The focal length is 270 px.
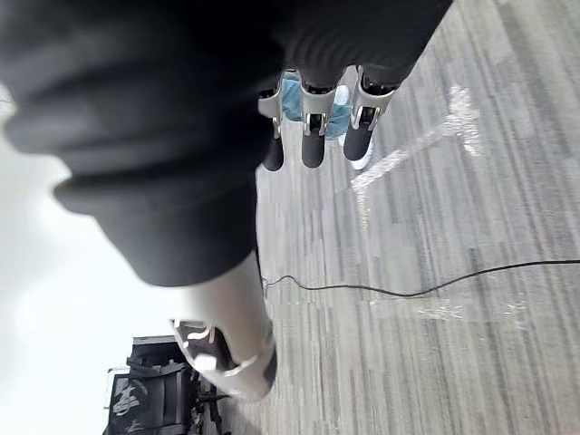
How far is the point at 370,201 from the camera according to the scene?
40.20 inches

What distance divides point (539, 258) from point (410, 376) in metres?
0.46

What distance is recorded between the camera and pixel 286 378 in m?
1.41

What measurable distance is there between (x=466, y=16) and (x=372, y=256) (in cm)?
75.1

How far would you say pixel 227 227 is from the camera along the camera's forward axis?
62 millimetres

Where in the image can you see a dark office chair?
(159, 392)

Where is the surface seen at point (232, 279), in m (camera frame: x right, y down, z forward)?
(-0.011, 0.012, 0.066)

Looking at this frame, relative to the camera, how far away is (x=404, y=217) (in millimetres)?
874

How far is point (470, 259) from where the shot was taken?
0.68 meters

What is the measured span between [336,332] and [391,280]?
0.35m

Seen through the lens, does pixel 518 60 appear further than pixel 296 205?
No

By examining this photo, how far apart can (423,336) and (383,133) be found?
27.19 inches

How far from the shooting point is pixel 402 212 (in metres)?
0.88

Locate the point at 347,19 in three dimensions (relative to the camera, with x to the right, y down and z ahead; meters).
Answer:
(0.016, -0.051, 0.067)

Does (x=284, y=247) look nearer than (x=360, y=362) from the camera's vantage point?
No

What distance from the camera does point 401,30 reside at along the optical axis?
75 millimetres

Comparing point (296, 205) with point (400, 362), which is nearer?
point (400, 362)

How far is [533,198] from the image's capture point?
0.58 m
